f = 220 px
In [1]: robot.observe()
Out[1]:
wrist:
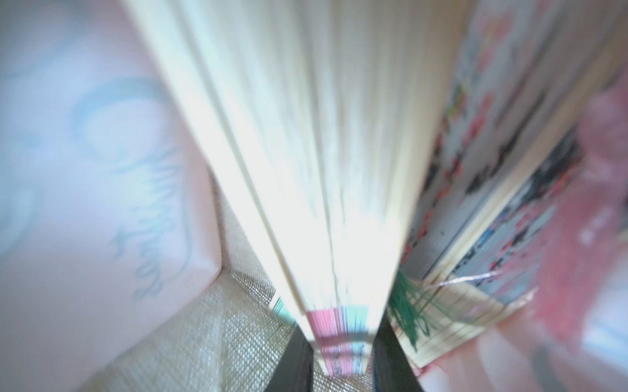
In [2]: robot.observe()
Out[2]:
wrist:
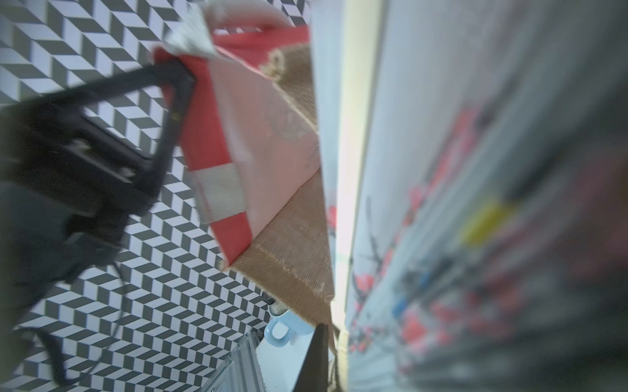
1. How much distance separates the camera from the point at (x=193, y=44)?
13.1 centimeters from the camera.
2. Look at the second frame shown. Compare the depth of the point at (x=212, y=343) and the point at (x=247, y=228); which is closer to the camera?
The point at (x=247, y=228).
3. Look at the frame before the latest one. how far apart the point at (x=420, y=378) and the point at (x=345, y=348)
Looks like 15.9 centimeters.
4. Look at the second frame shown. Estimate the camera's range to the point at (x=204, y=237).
Roughly 46.5 centimeters.
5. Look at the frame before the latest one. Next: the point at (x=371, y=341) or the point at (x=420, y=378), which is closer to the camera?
The point at (x=371, y=341) sits closer.
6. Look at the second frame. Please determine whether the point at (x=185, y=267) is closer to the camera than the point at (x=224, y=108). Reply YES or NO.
NO
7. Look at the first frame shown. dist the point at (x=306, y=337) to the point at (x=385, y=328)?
2.9 centimeters
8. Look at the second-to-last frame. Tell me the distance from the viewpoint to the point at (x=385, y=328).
Approximately 8.2 centimeters.
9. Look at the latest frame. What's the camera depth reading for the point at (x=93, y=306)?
Depth: 39.3 centimeters.
